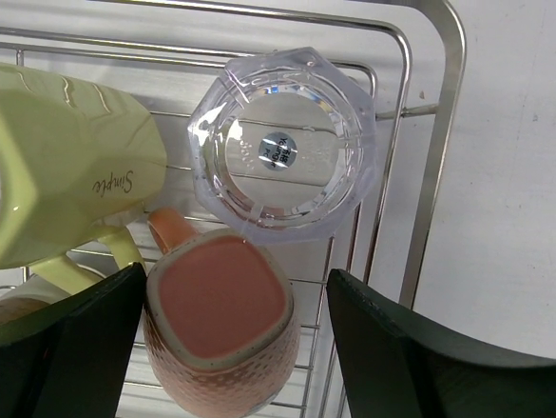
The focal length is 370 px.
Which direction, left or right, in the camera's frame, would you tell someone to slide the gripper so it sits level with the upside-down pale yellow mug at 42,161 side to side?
left

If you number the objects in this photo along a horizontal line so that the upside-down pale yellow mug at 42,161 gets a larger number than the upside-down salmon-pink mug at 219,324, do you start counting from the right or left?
right

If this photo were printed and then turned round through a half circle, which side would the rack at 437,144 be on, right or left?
left

